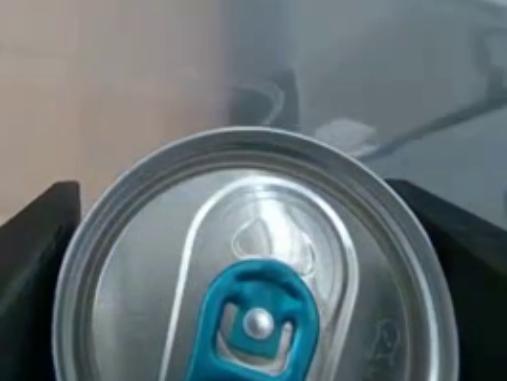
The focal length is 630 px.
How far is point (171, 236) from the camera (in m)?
0.087
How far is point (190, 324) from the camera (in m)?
0.086
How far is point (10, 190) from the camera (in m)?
0.219
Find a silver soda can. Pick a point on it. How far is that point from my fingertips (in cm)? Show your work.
Where the fingertips would meet: pixel (228, 225), depth ≈ 10.9 cm
Silver soda can: pixel (257, 345), depth ≈ 8.4 cm
Forward = object depth - fingertip depth = 8.4 - 10.9 = -2.5 cm
Right of the fingertips ≈ 0.2 cm
Down from the fingertips ≈ 1.2 cm
Distance = √(forward² + right² + down²) = √((-2.5)² + 0.2² + 1.2²) = 2.8 cm
